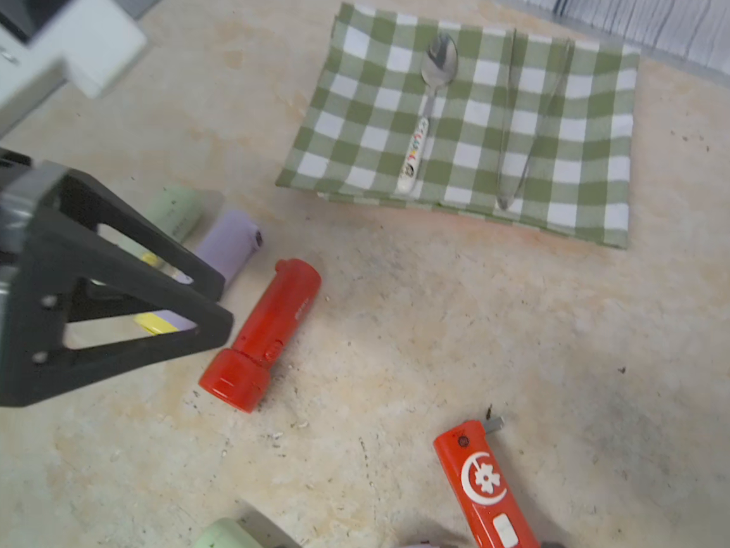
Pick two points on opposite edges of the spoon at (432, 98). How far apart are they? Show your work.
Physical size ≈ 15.3 cm
Edges: (416, 179), (446, 34)
Size in the image = √((446 - 416)² + (179 - 34)²) = 148 px
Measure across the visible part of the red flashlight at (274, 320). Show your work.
Physical size ≈ 11.6 cm
Edges: (222, 399), (311, 267)
Size in the image = √((311 - 222)² + (399 - 267)²) = 159 px
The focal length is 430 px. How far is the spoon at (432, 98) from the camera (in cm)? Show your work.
Distance = focal length · physical size / size in the image = 430 · 15.3 / 148 = 44.5 cm
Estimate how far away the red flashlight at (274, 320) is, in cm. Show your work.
Distance = focal length · physical size / size in the image = 430 · 11.6 / 159 = 31.4 cm
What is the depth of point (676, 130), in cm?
41.1
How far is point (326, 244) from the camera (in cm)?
39.1
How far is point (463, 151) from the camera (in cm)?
40.6
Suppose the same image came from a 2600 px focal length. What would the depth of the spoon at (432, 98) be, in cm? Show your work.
Distance = focal length · physical size / size in the image = 2600 · 15.3 / 148 = 268.8 cm
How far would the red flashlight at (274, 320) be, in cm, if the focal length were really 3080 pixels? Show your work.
Distance = focal length · physical size / size in the image = 3080 · 11.6 / 159 = 224.7 cm
